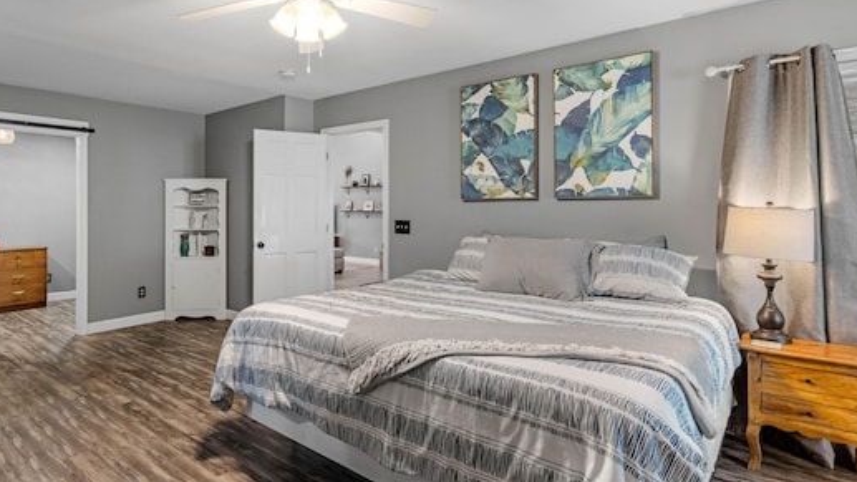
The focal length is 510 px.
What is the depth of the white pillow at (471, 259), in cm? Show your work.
Opposite edges: (473, 236), (461, 280)
Actual size ≈ 32.6 cm
Apparent size = √((473 − 461)² + (280 − 236)²) = 46 px
Depth = focal length × actual size ÷ apparent size = 510 × 32.6 ÷ 46 = 361.4 cm
